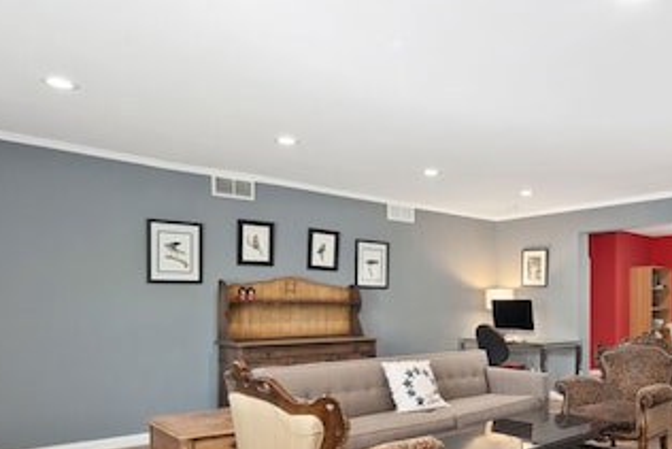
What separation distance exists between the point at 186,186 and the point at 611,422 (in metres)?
4.34

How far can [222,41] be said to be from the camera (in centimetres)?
302

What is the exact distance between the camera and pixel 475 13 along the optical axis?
8.06 feet

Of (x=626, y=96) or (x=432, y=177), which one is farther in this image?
(x=432, y=177)

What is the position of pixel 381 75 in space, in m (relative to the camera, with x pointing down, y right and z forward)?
(-0.80, 0.29, 3.22)

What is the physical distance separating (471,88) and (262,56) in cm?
115

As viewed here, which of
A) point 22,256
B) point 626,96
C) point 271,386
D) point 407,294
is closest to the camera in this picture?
point 271,386

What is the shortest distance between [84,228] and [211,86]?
2.30 m

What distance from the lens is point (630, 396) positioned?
423cm

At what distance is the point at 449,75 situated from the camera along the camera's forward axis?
10.3ft

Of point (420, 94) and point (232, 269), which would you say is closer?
point (420, 94)

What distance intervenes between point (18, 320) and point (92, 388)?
77cm

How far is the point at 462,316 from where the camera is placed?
7507 millimetres

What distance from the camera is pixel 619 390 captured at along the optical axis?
431 centimetres

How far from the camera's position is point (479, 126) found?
3.99 m

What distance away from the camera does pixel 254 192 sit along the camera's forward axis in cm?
609

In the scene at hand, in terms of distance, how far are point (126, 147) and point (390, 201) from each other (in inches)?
116

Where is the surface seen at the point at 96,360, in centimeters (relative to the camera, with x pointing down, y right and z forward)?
(120, -195, 522)

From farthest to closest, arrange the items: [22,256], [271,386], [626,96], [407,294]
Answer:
1. [407,294]
2. [22,256]
3. [626,96]
4. [271,386]

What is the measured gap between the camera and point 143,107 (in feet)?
13.6

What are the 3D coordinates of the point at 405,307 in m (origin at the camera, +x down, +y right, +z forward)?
(1.06, 0.91, 7.00)

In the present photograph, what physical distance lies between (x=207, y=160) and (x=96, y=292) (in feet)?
4.82

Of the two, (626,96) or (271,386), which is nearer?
(271,386)
